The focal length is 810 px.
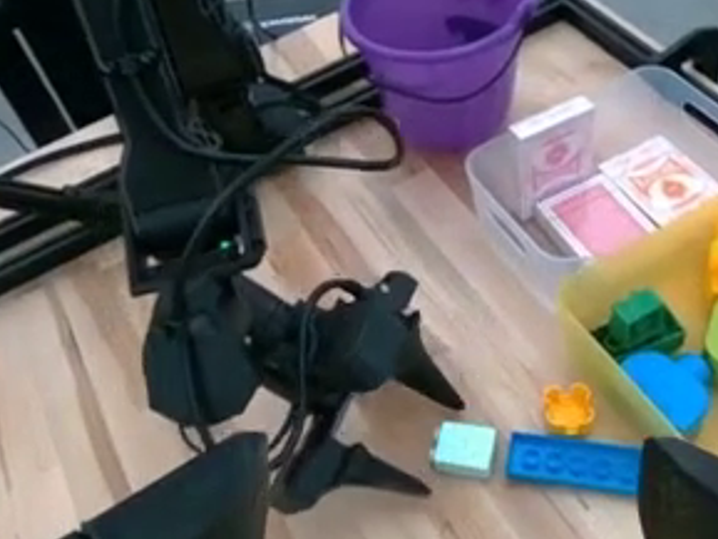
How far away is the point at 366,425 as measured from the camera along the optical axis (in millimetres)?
595

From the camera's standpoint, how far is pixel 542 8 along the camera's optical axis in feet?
2.82

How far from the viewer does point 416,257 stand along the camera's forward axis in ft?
2.27

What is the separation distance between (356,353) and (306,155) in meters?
0.35

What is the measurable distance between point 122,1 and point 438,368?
0.34 metres

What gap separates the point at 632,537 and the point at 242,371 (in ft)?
0.90

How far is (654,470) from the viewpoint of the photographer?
0.10 m

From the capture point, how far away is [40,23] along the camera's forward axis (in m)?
1.06

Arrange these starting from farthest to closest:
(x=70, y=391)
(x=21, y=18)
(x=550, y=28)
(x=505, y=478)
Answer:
1. (x=21, y=18)
2. (x=550, y=28)
3. (x=70, y=391)
4. (x=505, y=478)

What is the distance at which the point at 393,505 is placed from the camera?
21.63 inches

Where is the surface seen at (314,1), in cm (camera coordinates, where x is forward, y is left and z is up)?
(256.0, 13.5, 82.5)

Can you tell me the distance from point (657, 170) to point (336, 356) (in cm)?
35.1

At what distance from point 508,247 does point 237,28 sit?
0.30m

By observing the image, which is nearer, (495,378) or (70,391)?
(495,378)

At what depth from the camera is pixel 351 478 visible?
51.2 cm

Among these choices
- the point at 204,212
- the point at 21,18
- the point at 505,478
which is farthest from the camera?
the point at 21,18

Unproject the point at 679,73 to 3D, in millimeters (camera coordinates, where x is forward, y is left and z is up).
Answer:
(761, -301, 183)

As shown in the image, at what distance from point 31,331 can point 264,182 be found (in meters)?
0.25

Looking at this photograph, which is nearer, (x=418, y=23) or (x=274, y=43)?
(x=418, y=23)

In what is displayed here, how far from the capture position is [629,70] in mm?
793

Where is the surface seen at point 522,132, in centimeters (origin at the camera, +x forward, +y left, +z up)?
(62.5, -12.7, 10.4)

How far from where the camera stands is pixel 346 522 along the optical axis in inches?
21.55
